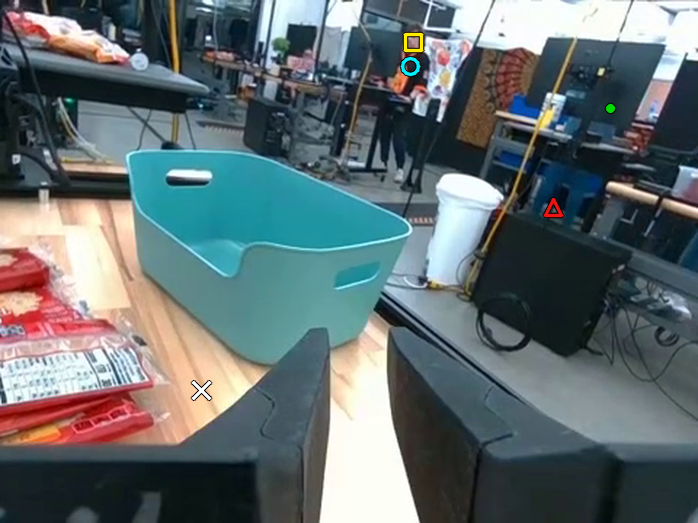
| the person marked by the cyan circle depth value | 4.25m |
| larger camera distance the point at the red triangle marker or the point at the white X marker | the point at the red triangle marker |
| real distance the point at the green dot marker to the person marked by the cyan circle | 2.08m |
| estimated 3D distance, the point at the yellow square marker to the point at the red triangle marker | 2.20m |
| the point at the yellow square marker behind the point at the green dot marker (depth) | 1.65m |
